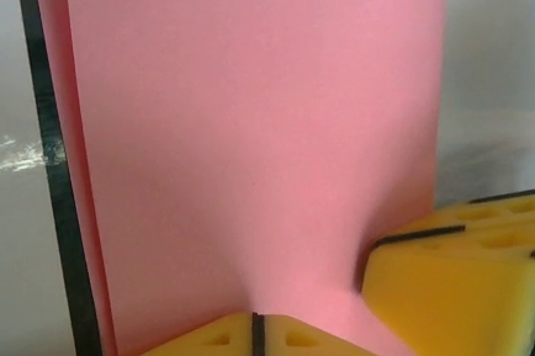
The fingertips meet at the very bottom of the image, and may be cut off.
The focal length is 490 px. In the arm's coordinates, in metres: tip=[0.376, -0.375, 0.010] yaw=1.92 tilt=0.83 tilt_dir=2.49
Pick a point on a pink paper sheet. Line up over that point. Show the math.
Pink paper sheet: at (259, 91)
Where the gripper would land: (243, 333)
Gap right in the picture ≈ 0.002 m
Gap up in the picture ≈ 0.048 m
Picture right, in the arm's axes = (cos(yaw), sin(yaw)) = (cos(1.92), sin(1.92)) = (-0.342, 0.940)
Picture up, in the arm's axes = (-sin(yaw), cos(yaw)) = (-0.940, -0.342)
Move = gap right · picture right + gap up · picture up = 0.002 · (-0.342, 0.940) + 0.048 · (-0.940, -0.342) = (-0.046, -0.015) m
New position = tip + move = (0.376, -0.375) + (-0.046, -0.015) = (0.330, -0.390) m
Length of the move = √((-0.046)² + (-0.015)²) = 0.048 m
Already lined up (within 0.02 m)? 0.048 ≥ 0.02, so no
